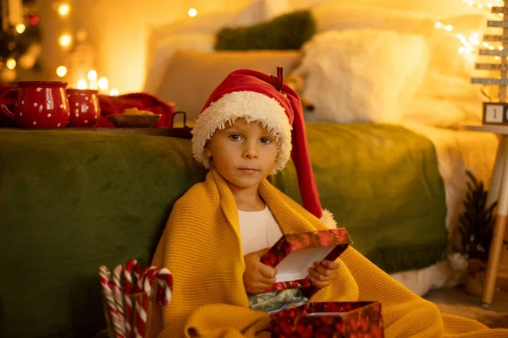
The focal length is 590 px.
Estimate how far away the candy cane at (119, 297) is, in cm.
111.0
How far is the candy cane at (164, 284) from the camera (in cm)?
111.2
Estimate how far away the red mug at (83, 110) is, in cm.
154.6
